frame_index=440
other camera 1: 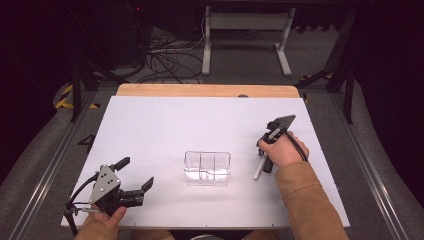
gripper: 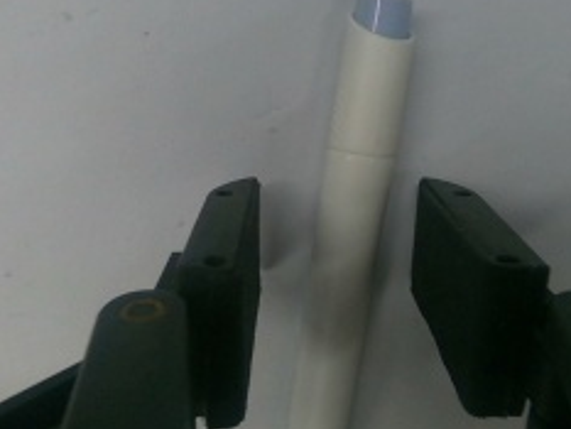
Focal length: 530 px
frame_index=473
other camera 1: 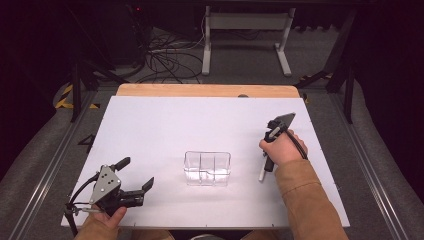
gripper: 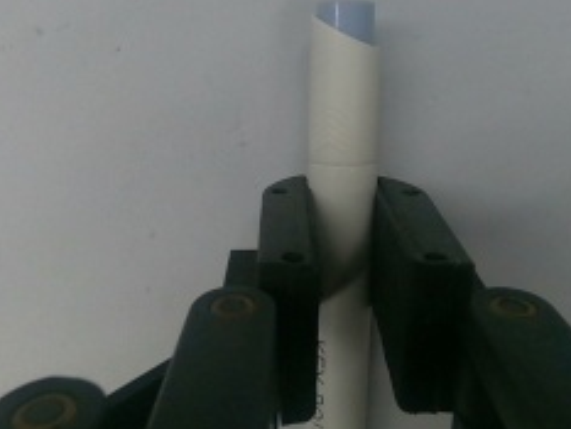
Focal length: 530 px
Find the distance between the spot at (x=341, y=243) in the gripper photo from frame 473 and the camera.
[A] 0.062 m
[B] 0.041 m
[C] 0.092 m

C

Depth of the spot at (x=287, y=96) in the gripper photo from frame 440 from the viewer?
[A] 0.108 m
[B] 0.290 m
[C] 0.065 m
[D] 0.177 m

A

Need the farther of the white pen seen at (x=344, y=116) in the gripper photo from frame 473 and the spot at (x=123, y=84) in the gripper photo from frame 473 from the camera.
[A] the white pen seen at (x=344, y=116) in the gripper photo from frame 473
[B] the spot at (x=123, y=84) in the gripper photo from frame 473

B

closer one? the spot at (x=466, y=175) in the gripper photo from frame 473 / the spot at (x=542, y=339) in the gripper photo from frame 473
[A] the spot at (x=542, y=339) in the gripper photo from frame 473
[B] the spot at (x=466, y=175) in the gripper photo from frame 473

A

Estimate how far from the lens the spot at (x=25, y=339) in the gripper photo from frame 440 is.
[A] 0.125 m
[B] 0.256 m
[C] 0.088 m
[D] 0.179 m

A

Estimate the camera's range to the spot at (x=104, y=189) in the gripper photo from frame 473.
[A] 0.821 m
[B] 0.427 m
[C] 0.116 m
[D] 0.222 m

C

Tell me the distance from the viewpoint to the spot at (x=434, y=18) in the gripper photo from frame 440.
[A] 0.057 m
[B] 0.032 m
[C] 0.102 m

C

